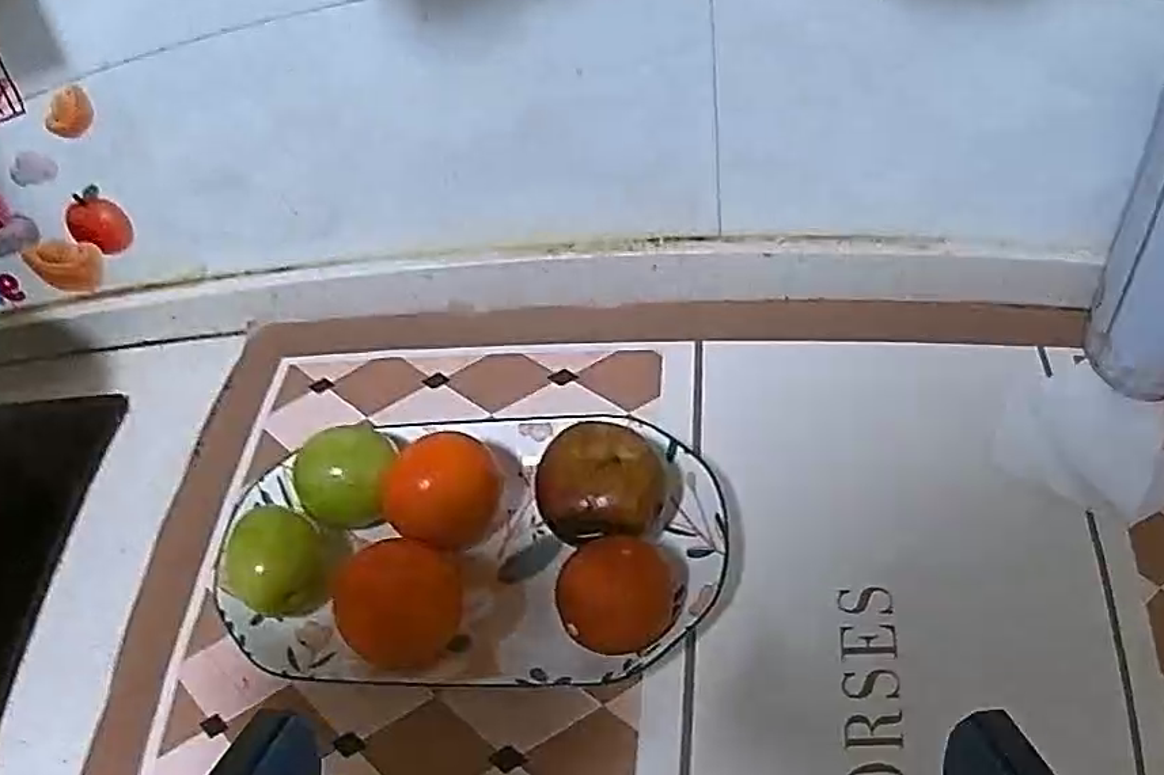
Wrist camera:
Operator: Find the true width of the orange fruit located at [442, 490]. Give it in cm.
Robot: Probably around 5.9 centimetres.
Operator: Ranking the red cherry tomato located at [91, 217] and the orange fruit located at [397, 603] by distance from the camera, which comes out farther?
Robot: The red cherry tomato is more distant.
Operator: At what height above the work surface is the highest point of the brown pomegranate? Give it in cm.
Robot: Its top is 6.4 centimetres up.
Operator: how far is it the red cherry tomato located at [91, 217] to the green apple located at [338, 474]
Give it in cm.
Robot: It's about 32.1 centimetres.
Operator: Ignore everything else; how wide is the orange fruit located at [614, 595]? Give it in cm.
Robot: I'd estimate 5.1 centimetres.
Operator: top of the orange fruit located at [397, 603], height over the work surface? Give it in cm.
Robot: Its top is 5.8 centimetres up.
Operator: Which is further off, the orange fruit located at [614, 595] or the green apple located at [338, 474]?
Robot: The green apple, it's more distant.
